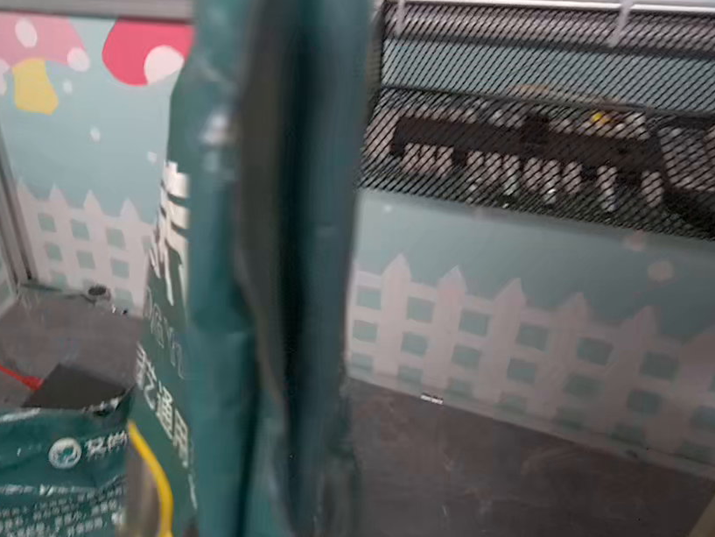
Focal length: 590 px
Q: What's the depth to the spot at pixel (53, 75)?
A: The spot at pixel (53, 75) sits about 657 millimetres away.
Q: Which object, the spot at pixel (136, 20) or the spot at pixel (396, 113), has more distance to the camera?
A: The spot at pixel (136, 20) is farther.
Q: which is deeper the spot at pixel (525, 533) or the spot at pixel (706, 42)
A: The spot at pixel (525, 533) is further away.
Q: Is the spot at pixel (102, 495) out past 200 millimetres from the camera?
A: yes
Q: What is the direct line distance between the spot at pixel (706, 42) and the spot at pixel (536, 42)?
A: Around 114 millimetres.
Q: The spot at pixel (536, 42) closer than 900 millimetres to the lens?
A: yes
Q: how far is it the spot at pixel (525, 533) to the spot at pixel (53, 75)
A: About 702 millimetres, straight-line.
